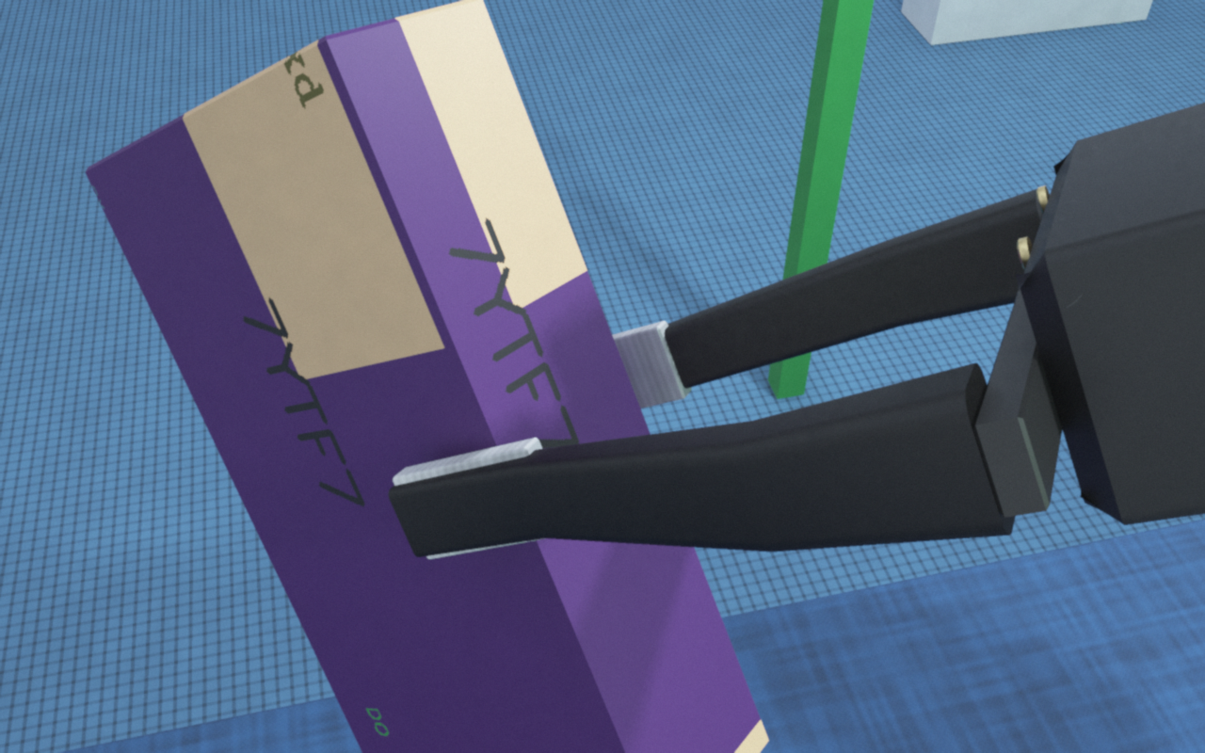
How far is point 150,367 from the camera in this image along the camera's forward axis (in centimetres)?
178.6

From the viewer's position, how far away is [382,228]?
8.05 inches

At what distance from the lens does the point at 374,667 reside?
0.266 meters

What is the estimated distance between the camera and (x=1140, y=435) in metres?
0.154

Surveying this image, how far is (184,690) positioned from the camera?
1390 mm

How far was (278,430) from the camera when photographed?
250 mm

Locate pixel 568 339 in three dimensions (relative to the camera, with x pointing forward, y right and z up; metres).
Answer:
(0.228, -0.007, 0.007)

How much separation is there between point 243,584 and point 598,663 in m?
1.372

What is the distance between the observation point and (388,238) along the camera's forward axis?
205 millimetres

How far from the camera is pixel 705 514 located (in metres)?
0.170

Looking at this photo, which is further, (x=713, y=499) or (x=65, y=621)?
(x=65, y=621)

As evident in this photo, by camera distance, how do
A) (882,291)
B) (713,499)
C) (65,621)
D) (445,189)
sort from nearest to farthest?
(713,499) → (445,189) → (882,291) → (65,621)

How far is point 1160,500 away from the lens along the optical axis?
0.156 metres

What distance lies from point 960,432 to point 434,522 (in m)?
0.102

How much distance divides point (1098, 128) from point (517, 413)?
2343 millimetres

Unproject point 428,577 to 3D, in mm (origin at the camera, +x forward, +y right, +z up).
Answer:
(239, -35, -41)

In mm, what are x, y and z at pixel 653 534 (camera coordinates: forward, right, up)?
(180, 8, -24)

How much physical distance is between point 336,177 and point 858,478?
0.107 metres

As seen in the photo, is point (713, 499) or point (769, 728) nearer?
point (713, 499)

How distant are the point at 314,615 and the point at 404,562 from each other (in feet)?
0.141

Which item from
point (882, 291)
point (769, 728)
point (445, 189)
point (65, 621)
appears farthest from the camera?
point (65, 621)

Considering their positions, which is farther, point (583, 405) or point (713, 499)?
point (583, 405)

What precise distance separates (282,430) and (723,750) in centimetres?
11.5
